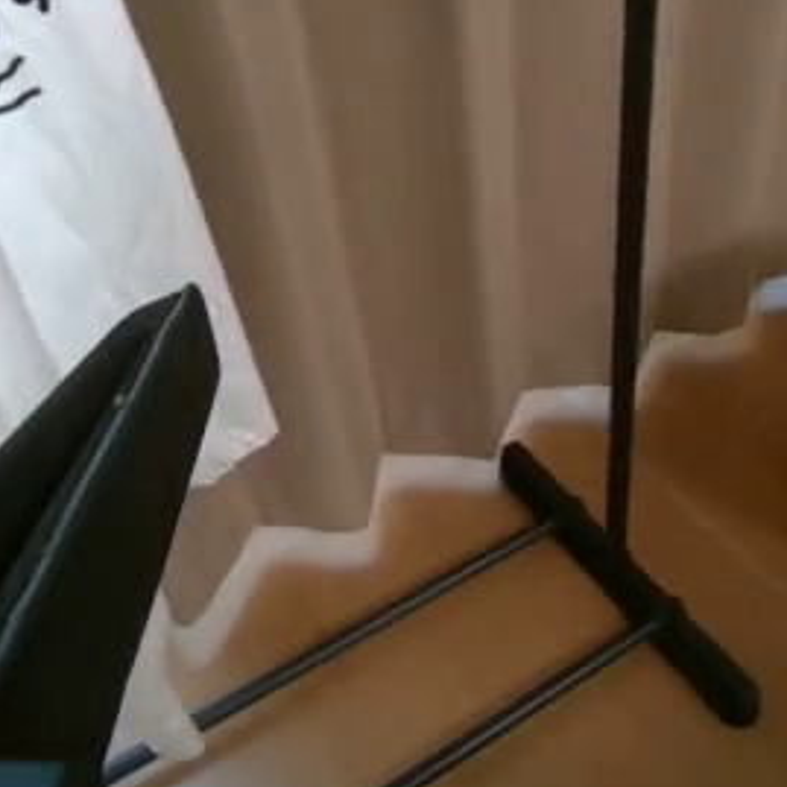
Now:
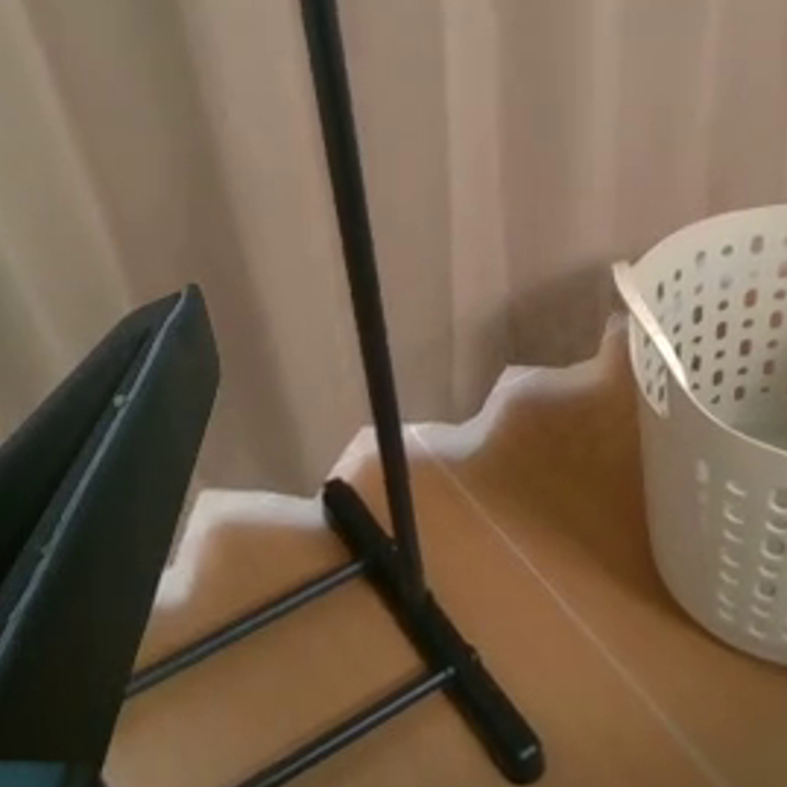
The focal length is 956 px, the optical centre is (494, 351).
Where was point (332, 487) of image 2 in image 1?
[508, 450]
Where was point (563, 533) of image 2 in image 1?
[737, 494]
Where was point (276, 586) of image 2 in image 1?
[463, 546]
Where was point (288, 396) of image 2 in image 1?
[478, 360]
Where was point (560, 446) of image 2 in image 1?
[718, 412]
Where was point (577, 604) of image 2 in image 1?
[763, 560]
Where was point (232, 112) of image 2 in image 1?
[463, 78]
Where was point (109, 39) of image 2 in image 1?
[361, 5]
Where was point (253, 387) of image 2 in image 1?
[447, 351]
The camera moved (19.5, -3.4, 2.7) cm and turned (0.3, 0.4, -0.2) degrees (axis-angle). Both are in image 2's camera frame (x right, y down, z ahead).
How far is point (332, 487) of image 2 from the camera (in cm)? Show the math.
In image 1: (508, 450)
Lens distortion: small
Without the rotation = (508, 450) rotated by (-0.3, -0.4, 0.2) degrees = (501, 455)
Shift in x = 501 - 332 = 169 px
Pixels from centre = 501 - 494 = 7 px
Depth = (focal length * move right - pixels from centre * move ahead) / shift = (956 * 19.5 - 7 * 2.7) / 169 = (18642 - 18.9) / 169 = 18623.1 / 169 = 110.2 cm
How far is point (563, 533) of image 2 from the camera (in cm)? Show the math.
In image 1: (737, 494)
Lens distortion: small
Without the rotation = (737, 494) rotated by (-0.3, -0.4, 0.2) degrees = (730, 500)
Shift in x = 730 - 563 = 167 px
Pixels from centre = 730 - 494 = 236 px
Depth = (focal length * move right - pixels from centre * move ahead) / shift = (956 * 19.5 - 236 * 2.7) / 167 = (18642 - 637.2) / 167 = 18004.8 / 167 = 107.8 cm
